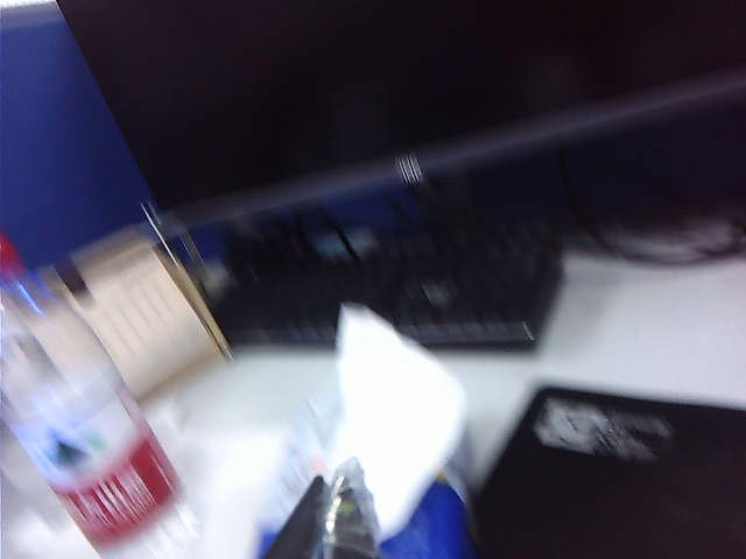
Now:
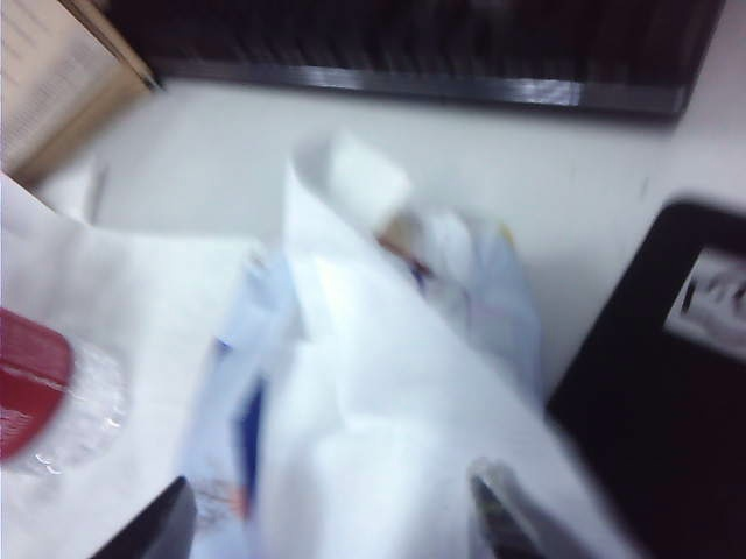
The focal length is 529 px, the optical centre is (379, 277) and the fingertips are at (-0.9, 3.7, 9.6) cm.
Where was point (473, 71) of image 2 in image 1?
[430, 330]
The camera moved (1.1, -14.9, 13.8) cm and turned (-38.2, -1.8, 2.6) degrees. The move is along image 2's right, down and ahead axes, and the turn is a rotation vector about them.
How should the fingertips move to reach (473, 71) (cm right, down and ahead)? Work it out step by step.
Same point in image 1: (430, 330)
Lens distortion: small
Corrected for the turn = (430, 330) rotated by (38.2, 1.8, -2.6) degrees = (452, -64)
Shift in y = -64 - 71 = -135 px
Pixels from centre = -64 - 277 = -341 px
Depth = (focal length × move down - pixels from centre × move ahead) / shift = (529 × (-14.9) - (-341) × 13.8) / (-135) = (-7882.1 - (-4705.8)) / (-135) = -3176.3 / (-135) = 23.5 cm
Right of the camera = (x - centre x) × depth / focal length = (473 - 379) × 23.5 / 529 = 4.2 cm
Down from the camera = (y - centre y) × depth / focal length = (71 - 277) × 23.5 / 529 = -9.2 cm
From the fingertips = (right, down, depth) - fingertips = (4.2, -9.2, 23.5) - (-0.9, 3.7, 9.6) = (5.1, -12.9, 13.9) cm
Would closing now pinch that exact spot? no
